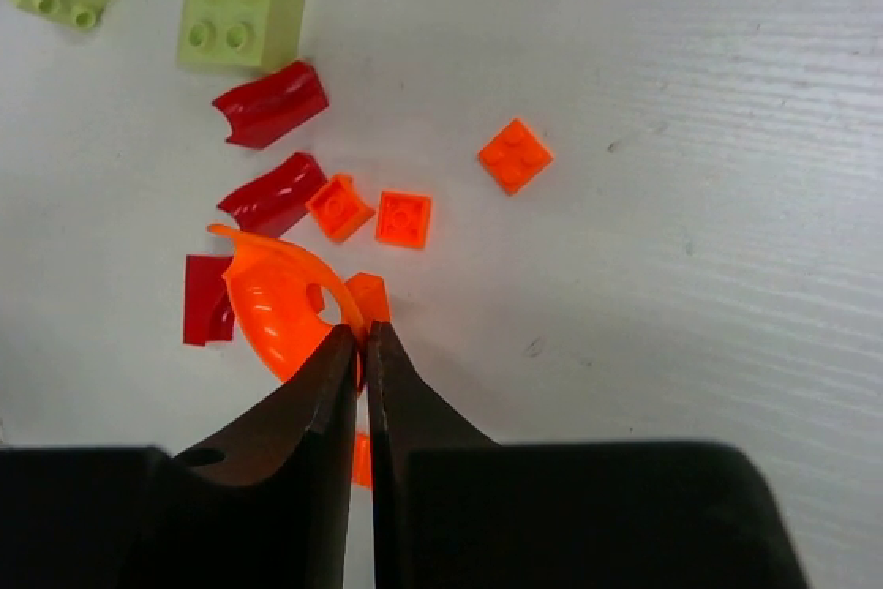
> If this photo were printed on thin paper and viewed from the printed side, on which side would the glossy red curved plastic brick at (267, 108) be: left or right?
left
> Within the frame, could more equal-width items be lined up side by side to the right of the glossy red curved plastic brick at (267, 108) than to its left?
yes
